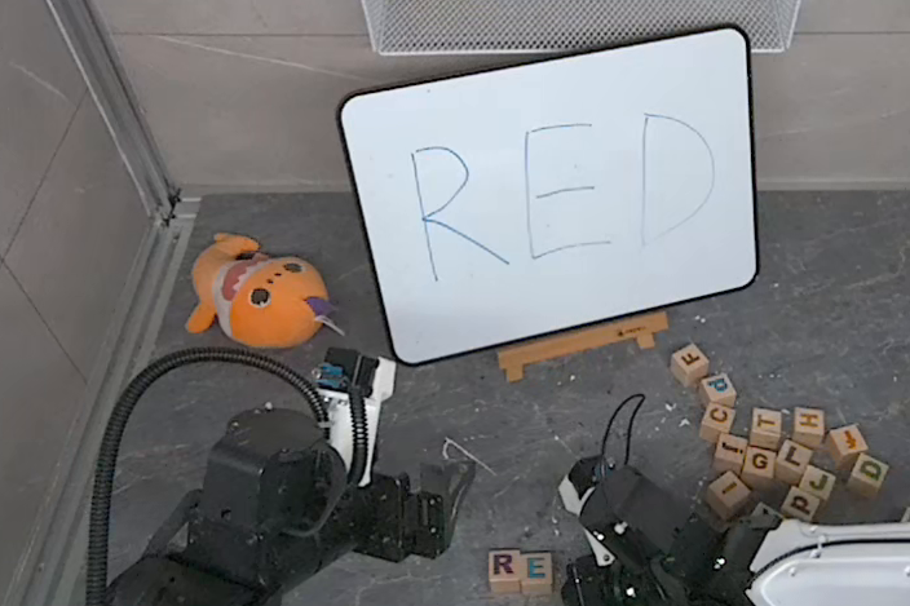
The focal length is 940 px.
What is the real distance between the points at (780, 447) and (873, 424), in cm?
12.4
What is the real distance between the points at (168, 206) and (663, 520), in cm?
86.0
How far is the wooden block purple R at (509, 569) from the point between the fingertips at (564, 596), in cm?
5.8
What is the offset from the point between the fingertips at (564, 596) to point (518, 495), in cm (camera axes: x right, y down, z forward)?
-4.6, -7.7, 7.4
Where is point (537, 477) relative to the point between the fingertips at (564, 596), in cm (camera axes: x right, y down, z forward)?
-2.8, -9.3, 8.5
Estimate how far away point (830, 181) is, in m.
1.277
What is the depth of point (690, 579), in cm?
70.0
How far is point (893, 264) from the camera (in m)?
1.162
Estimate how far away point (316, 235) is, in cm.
119.8
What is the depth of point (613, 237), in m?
1.003
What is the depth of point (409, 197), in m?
0.923
